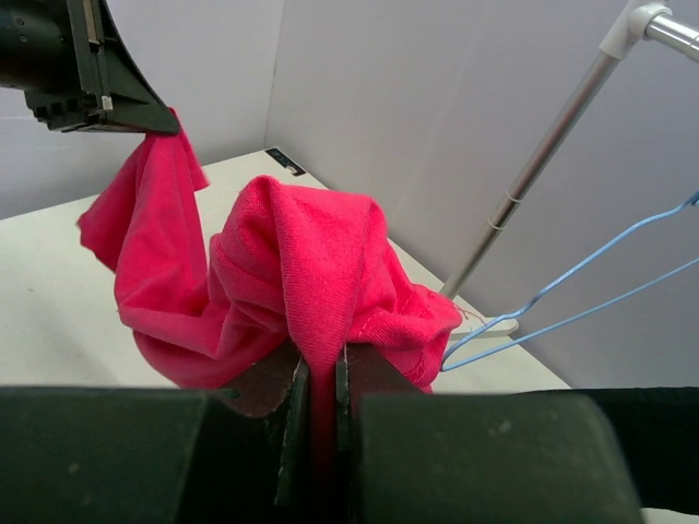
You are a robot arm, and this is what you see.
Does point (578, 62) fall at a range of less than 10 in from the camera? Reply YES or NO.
NO
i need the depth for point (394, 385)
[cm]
7.9 cm
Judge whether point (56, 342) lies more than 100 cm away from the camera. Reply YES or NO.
NO
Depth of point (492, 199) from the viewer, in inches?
27.9 in
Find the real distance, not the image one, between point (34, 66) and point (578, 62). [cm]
59.2 cm
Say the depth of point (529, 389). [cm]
69.2 cm
